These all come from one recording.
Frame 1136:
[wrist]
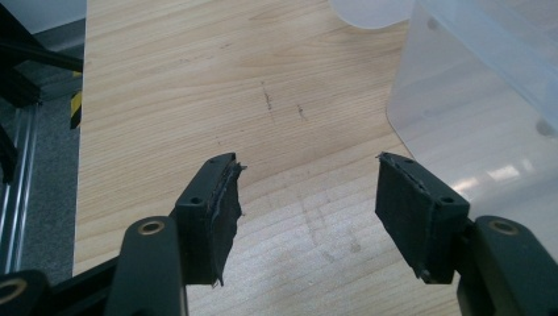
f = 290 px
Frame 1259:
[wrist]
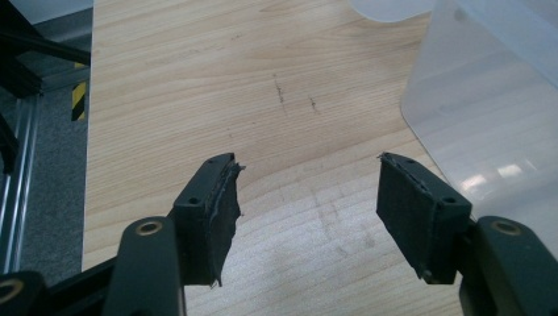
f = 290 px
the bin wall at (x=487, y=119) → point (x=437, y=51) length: 0.041 m.
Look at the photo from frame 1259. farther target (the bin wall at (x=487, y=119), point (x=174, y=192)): Point (x=174, y=192).
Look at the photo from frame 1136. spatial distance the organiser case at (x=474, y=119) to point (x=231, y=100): 0.160 m.
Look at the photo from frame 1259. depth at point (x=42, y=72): 1.158 m.
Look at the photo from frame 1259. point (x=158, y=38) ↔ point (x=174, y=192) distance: 0.156 m.
